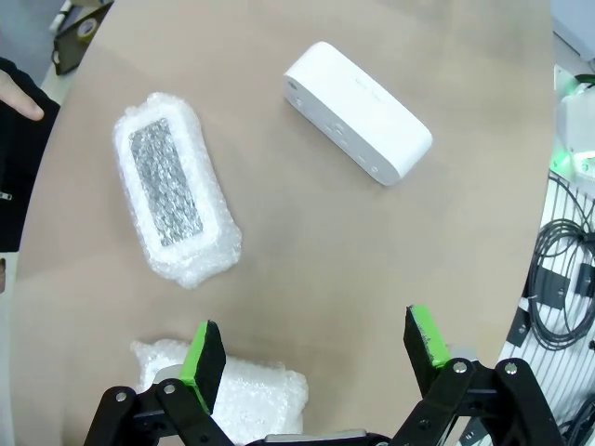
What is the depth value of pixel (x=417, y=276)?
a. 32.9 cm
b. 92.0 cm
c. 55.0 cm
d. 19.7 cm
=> a
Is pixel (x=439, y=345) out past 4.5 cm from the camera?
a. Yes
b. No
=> a
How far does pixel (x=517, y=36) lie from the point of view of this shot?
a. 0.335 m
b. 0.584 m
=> a
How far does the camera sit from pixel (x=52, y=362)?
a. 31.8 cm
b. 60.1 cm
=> a
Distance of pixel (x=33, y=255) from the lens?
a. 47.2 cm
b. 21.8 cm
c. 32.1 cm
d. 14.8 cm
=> c
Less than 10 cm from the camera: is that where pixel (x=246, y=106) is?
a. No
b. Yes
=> a
